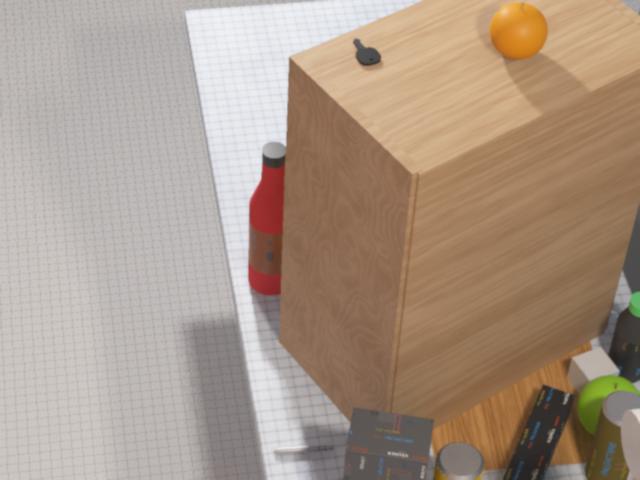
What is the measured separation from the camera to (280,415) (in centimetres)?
197.6

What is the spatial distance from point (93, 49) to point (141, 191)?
0.461 m

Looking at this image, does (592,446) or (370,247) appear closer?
(370,247)

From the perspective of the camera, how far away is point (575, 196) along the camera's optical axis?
5.970 ft

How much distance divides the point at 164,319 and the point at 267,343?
1.014 m

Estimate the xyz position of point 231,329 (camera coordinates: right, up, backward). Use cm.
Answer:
(-16.5, -16.7, -303.3)

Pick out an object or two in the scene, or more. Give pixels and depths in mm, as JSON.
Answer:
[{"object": "plug", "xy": [301, 449], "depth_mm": 1931}, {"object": "bottle", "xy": [267, 223], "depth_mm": 2015}]

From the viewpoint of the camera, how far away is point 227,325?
3039mm

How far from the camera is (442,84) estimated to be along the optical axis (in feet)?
5.572

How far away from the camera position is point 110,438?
284.8 cm

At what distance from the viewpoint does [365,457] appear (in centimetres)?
174.9

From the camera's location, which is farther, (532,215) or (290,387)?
(290,387)

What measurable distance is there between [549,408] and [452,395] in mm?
119

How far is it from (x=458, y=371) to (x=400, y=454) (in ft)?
0.665

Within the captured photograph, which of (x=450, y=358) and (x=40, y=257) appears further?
(x=40, y=257)

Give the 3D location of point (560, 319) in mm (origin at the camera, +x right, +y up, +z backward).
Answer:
(294, -97, -1990)

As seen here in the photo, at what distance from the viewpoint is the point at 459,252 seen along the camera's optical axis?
5.722 feet

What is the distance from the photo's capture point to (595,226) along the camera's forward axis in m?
1.893
